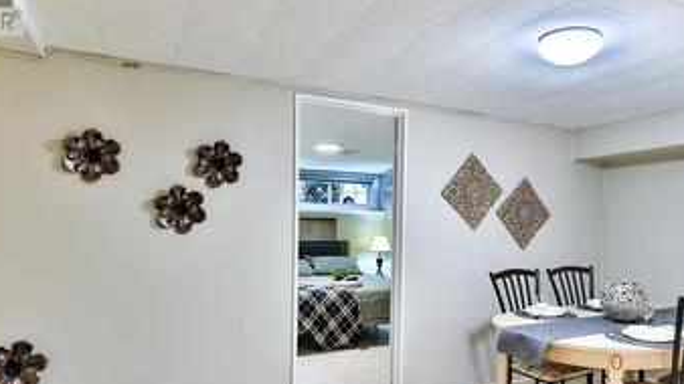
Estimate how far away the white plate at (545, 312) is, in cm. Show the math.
Edges: (523, 311), (568, 311)
Real size ≈ 28.7 cm
Size in pixels = 568 - 523 = 45 px
Focal length ≈ 480 px
Distance from the camera = focal length · real size / size in pixels = 480 · 28.7 / 45 = 306.1 cm
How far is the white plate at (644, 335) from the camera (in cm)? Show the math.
Edges: (621, 333), (674, 334)
Real size ≈ 27.6 cm
Size in pixels = √((674 - 621)² + (334 - 333)²) = 53 px
Distance from the camera = focal length · real size / size in pixels = 480 · 27.6 / 53 = 250.0 cm
